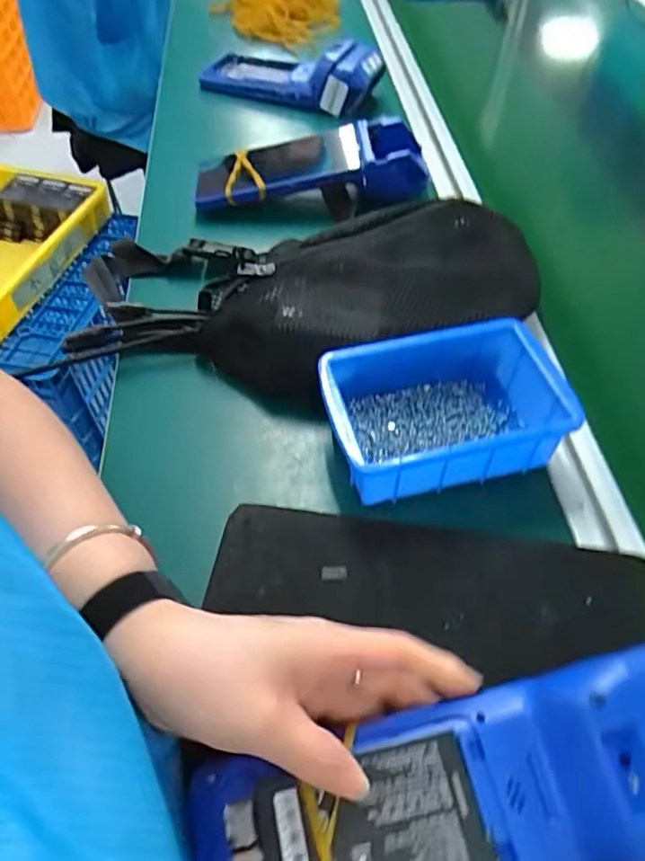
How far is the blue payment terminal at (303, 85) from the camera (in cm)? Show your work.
Edges: (200, 87), (384, 66)
Actual size ~ 22.6 cm
Size in the image = sqrt((384 - 200)**2 + (87 - 66)**2) = 185 px
Focal length ~ 600 px
Depth = focal length * actual size / size in the image = 600 * 22.6 / 185 = 73.3 cm
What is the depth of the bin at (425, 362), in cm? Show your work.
Edges: (334, 435), (569, 383)
Actual size ~ 16.0 cm
Size in the image = sqrt((569 - 334)**2 + (435 - 383)**2) = 241 px
Depth = focal length * actual size / size in the image = 600 * 16.0 / 241 = 39.8 cm
